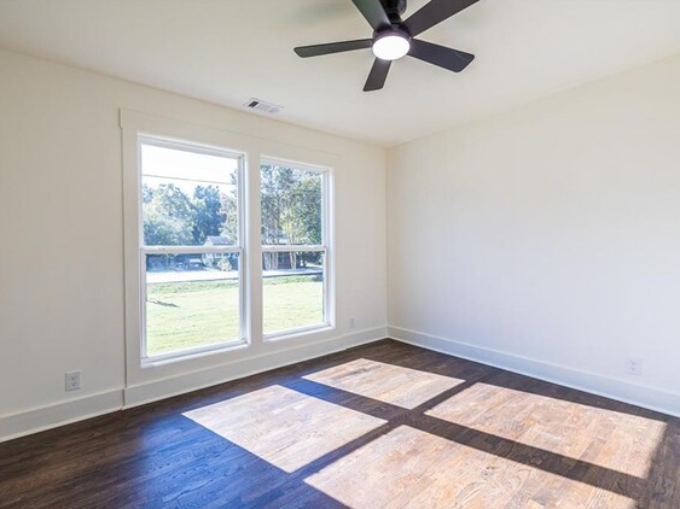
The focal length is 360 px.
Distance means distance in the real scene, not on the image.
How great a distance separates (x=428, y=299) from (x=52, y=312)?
3.61 meters

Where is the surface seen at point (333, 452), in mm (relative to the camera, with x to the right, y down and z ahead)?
(-38, 1204, 2189)

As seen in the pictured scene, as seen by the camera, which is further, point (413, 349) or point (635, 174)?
point (413, 349)

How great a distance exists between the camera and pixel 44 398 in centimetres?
248

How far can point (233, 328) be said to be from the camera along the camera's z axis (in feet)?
11.6

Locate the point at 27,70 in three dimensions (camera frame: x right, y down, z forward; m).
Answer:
(-2.11, -1.24, 2.41)

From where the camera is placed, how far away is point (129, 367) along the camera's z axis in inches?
112

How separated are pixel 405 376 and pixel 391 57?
268 centimetres

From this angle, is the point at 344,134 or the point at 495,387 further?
the point at 344,134

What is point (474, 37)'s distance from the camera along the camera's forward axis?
2319mm

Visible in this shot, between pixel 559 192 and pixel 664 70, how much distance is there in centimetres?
106

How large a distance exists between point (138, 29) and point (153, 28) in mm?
103

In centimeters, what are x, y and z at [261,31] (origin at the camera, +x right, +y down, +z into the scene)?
(-49, -138, 223)

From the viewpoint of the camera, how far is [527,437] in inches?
92.6

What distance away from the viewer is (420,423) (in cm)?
254

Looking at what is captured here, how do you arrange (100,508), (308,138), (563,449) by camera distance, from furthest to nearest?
1. (308,138)
2. (563,449)
3. (100,508)

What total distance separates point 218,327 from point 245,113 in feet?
6.80

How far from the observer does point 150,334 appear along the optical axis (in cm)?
304

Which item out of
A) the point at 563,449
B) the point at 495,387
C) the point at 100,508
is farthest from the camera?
the point at 495,387

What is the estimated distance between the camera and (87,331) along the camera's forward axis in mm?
2661

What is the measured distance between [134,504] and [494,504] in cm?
175

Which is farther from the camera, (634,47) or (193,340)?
(193,340)

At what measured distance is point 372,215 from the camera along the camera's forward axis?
4.71 m
